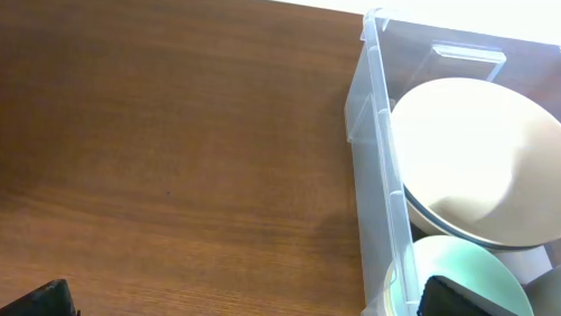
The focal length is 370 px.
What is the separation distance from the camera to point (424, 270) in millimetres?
338

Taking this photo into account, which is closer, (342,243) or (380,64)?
(380,64)

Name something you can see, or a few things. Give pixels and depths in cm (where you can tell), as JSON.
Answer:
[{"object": "cream bowl", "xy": [485, 158], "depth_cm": 46.3}, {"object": "container wall", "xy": [375, 168]}]

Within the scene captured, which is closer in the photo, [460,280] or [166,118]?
[460,280]

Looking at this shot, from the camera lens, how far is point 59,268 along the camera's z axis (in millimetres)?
333

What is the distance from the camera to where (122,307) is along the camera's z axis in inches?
12.79

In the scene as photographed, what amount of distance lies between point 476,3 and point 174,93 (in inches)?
19.37

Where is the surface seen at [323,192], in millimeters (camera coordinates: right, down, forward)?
(49, 40, 429)

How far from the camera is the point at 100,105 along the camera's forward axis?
0.444m

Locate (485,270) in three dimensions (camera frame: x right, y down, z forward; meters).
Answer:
(0.185, 0.102, 0.339)

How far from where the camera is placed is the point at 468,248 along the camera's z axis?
343mm

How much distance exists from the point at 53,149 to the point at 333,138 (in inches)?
13.31

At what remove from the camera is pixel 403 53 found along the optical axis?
0.453 meters

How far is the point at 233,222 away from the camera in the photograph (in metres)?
0.390

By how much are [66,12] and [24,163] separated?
26.6cm

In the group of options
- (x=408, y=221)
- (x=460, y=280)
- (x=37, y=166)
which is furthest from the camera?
(x=37, y=166)

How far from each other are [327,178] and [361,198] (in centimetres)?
4.8

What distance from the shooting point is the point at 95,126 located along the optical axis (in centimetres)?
42.7
